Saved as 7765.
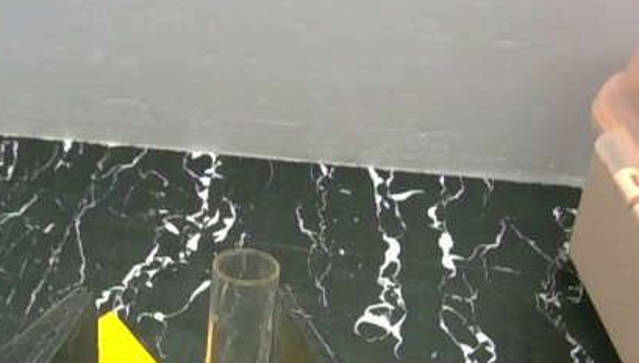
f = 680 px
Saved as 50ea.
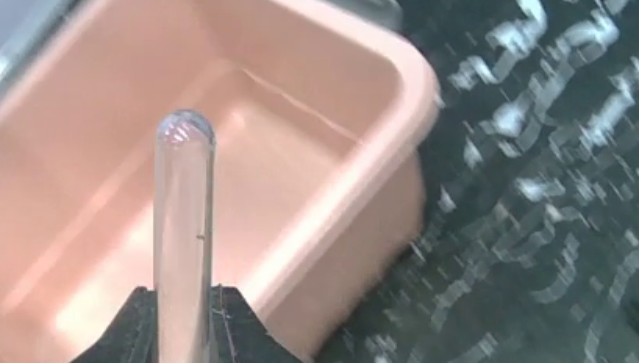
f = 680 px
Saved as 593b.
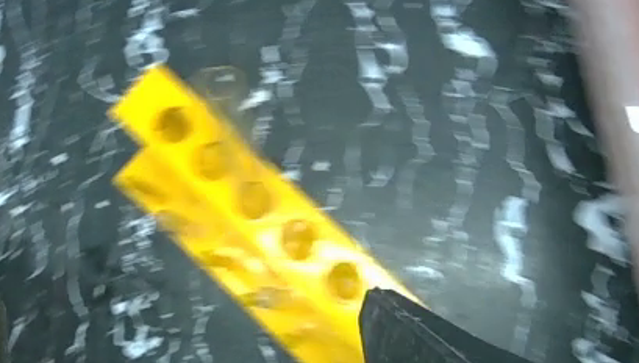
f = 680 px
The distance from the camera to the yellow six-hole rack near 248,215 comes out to 36.8 cm.
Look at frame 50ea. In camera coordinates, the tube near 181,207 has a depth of 13.1 cm.
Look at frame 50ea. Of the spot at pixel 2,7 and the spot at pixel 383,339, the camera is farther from the spot at pixel 2,7.
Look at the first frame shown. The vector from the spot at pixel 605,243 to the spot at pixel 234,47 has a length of 24.0 cm.
